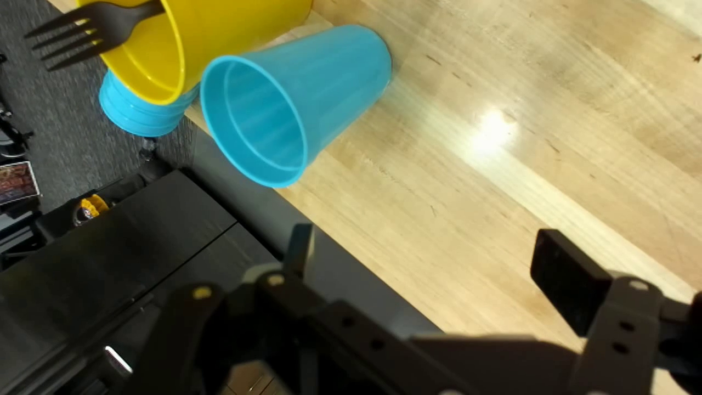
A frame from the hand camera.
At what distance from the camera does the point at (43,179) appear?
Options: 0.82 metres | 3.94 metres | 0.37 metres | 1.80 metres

3.94 metres

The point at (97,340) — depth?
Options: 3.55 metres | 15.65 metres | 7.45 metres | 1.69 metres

1.69 metres

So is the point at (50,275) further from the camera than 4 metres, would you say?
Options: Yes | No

No

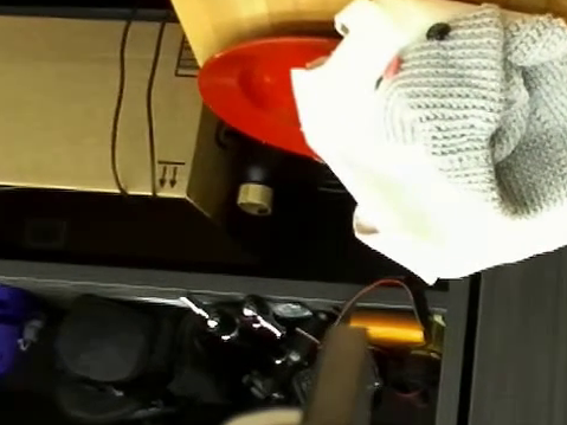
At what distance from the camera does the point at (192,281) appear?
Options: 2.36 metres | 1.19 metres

1.19 metres

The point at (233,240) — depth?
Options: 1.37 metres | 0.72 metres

1.37 metres

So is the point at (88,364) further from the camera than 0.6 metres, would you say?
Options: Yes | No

Yes

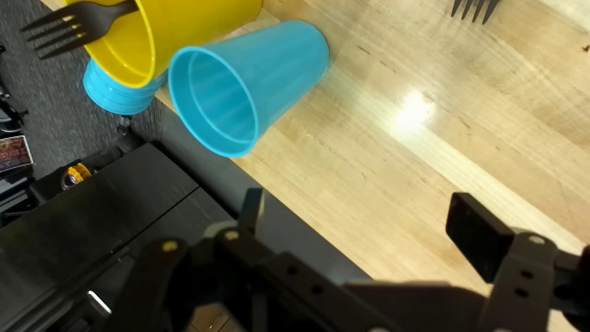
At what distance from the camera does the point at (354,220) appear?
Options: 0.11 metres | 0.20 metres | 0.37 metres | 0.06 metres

0.37 metres

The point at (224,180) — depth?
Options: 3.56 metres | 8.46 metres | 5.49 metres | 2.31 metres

2.31 metres

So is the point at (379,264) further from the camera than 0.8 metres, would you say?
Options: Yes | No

No

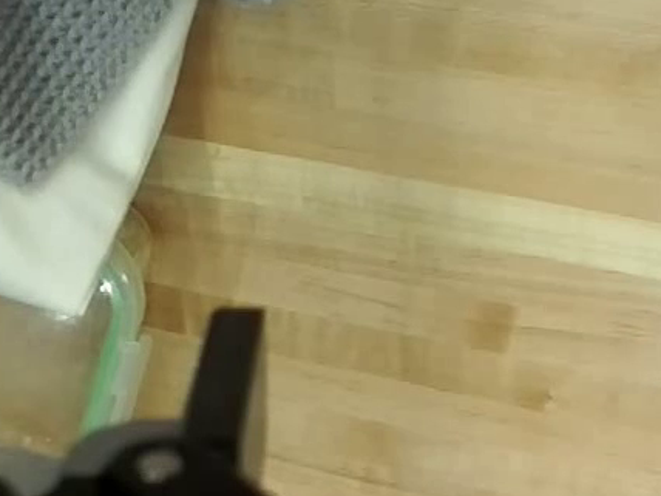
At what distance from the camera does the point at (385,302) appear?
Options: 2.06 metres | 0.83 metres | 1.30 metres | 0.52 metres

0.52 metres

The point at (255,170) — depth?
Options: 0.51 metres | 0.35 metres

0.51 metres

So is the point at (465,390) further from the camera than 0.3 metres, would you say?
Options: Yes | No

Yes

